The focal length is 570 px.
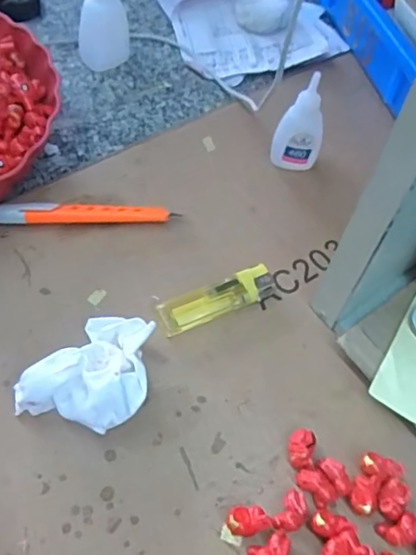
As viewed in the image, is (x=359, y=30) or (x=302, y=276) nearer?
(x=302, y=276)

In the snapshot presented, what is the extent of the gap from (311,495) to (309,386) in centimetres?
6.3

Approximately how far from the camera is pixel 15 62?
445 mm

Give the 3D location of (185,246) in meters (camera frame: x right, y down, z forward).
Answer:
(-0.016, -0.021, 0.393)

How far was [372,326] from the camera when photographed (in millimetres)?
354

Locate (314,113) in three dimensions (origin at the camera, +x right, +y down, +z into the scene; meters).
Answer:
(0.075, -0.116, 0.407)

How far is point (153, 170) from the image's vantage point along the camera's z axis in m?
0.432

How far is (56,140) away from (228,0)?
0.779 feet

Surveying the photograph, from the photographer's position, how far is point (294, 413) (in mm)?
336

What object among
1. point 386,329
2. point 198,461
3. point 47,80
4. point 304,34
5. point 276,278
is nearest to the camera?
point 198,461

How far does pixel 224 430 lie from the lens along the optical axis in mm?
327

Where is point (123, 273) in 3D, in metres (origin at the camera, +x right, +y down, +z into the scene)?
(-0.057, -0.003, 0.377)

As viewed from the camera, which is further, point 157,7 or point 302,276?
point 157,7

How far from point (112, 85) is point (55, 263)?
19.9cm

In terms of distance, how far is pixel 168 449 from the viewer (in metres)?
0.319

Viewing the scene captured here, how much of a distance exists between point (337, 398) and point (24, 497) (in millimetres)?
185

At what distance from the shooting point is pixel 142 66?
0.509 m

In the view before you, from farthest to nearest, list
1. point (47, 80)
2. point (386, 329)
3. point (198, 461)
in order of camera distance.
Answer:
point (47, 80), point (386, 329), point (198, 461)

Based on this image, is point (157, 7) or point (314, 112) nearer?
point (314, 112)

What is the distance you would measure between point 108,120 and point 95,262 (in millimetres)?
151

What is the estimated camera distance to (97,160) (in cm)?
43.9

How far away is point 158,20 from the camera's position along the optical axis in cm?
55.2

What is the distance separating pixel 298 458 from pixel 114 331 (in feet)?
0.409
